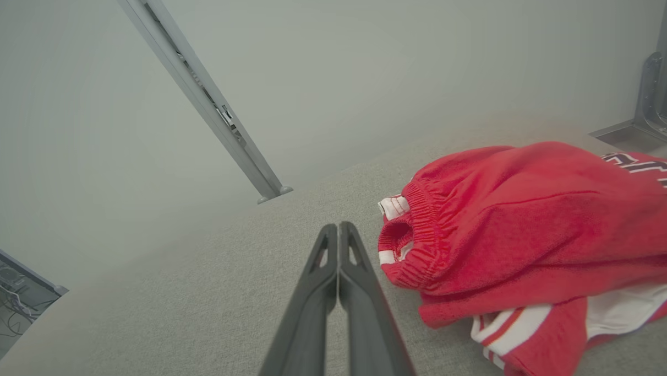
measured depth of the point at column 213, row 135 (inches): 27.9
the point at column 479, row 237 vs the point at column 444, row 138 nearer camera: point at column 479, row 237
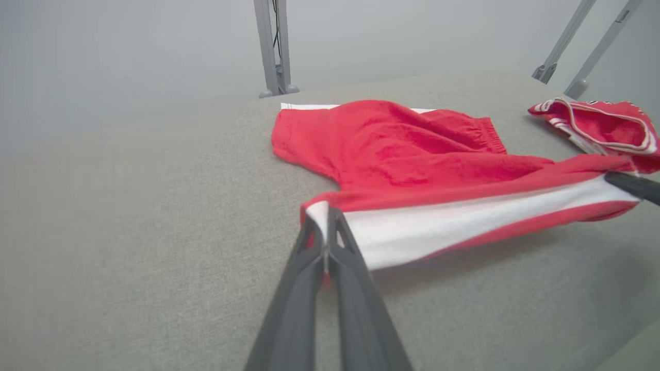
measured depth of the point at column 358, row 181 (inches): 11.4
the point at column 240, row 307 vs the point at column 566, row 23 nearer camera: point at column 240, row 307
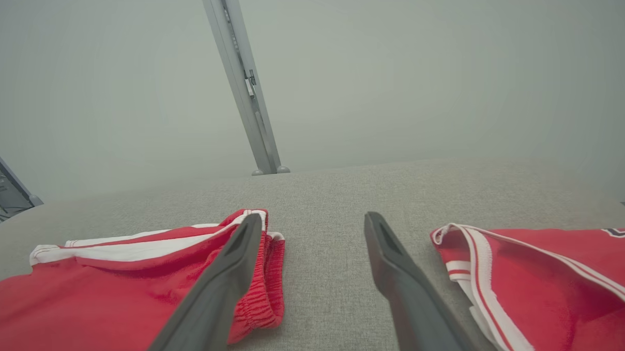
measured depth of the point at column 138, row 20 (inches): 23.9
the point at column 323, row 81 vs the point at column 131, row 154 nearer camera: point at column 323, row 81
